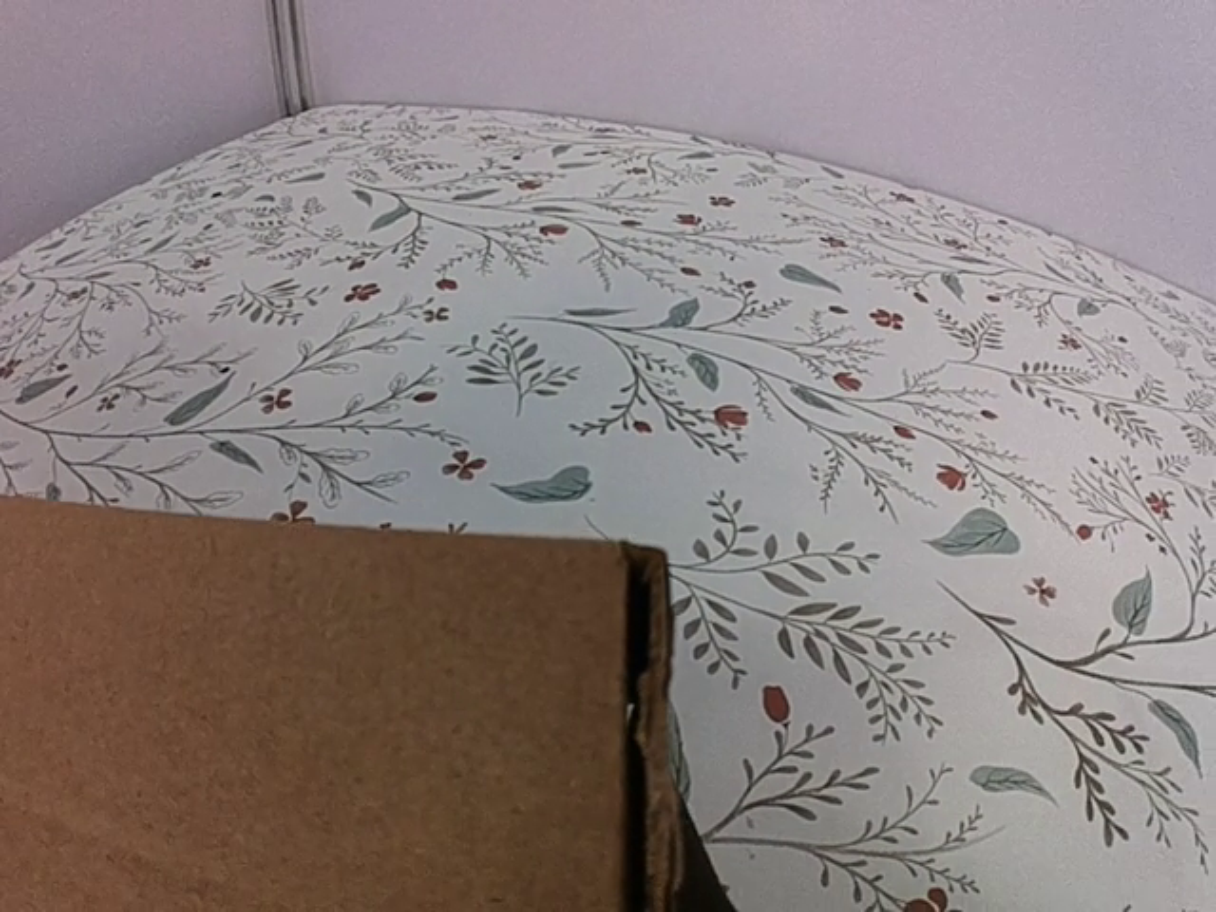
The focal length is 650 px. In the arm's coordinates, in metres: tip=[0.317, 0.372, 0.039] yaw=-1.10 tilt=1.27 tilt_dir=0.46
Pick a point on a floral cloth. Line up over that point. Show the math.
Floral cloth: at (905, 426)
Going straight down, the gripper lands at: (617, 785)
Gap right in the image: about 0.105 m
Gap up in the image: about 0.128 m
Image right, in the arm's axes = (cos(yaw), sin(yaw)) = (cos(-1.10), sin(-1.10)) = (0.454, -0.891)
Image up, in the arm's axes = (-sin(yaw), cos(yaw)) = (0.891, 0.454)
Move = gap right * image right + gap up * image up = 0.105 * (0.454, -0.891) + 0.128 * (0.891, 0.454) = (0.162, -0.035) m
New position = tip + move = (0.317, 0.372) + (0.162, -0.035) = (0.479, 0.337) m
Length of the move = sqrt(0.162^2 + (-0.035)^2) = 0.166 m
Lined up to begin with (within 0.02 m)? 0.166 >= 0.02, so no
